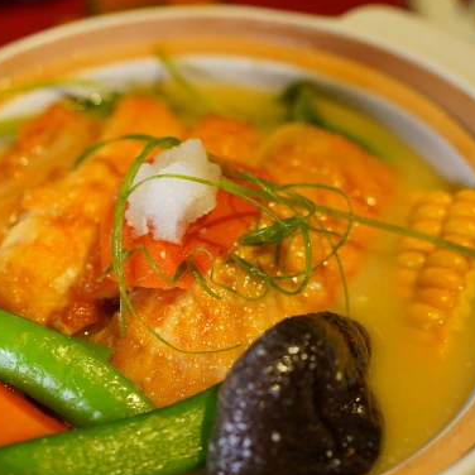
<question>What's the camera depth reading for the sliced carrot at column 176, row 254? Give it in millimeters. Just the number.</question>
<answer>227</answer>
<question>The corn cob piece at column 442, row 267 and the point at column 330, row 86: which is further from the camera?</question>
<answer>point at column 330, row 86</answer>
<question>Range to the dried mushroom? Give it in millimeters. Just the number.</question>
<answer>194</answer>
